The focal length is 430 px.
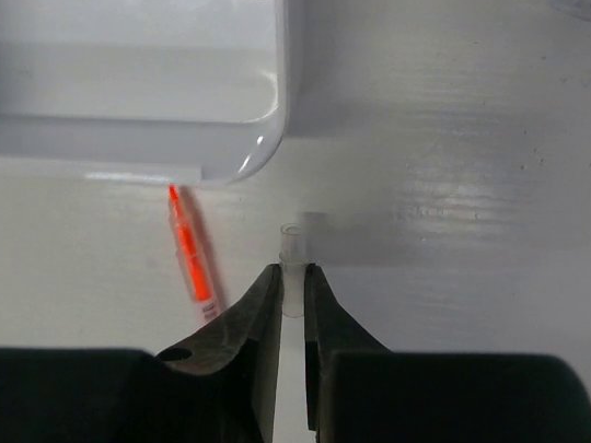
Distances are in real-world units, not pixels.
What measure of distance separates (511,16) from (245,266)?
4.52 inches

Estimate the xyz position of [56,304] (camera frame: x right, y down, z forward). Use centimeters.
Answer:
(-9.7, 3.4, 17.7)

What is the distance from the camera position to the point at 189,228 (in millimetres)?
151

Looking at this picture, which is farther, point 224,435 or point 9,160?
point 9,160

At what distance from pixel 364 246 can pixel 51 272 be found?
0.398 ft

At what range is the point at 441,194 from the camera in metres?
0.139

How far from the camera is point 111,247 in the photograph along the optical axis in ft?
0.528

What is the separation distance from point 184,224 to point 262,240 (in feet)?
0.090

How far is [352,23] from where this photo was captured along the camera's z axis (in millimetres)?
117

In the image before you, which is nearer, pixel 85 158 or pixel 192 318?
pixel 85 158

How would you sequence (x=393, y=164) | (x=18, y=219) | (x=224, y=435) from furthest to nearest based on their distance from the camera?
(x=18, y=219) > (x=393, y=164) > (x=224, y=435)

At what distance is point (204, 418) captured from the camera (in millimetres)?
52

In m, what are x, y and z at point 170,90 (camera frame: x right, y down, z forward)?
(-0.037, -0.039, 0.129)

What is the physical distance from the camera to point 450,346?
16.9cm

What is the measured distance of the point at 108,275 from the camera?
167 mm

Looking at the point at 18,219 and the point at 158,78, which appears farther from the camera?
the point at 18,219

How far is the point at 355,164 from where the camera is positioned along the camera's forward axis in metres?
0.136

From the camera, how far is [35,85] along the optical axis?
13.2 centimetres

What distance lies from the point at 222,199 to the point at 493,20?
0.097 metres

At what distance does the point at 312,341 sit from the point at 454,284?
3.51 inches

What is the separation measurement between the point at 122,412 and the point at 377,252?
126 mm

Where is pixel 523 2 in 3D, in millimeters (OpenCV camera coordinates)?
(60, -58, 110)

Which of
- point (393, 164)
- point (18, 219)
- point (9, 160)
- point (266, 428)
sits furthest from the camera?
point (18, 219)
